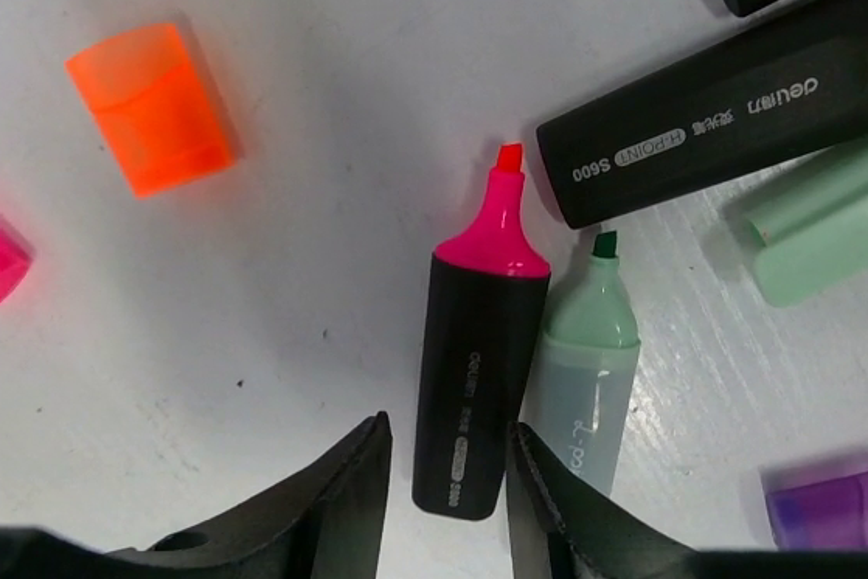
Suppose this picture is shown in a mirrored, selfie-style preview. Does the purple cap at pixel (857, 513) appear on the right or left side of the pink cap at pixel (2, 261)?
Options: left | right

left

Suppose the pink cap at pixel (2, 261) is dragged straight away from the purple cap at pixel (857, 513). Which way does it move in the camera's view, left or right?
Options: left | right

left

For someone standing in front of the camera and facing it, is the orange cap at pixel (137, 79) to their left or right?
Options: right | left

right

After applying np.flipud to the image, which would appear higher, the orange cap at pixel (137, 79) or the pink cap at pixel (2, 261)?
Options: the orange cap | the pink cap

the pink cap

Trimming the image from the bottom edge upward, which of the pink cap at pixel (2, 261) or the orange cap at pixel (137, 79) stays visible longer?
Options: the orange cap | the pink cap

the orange cap

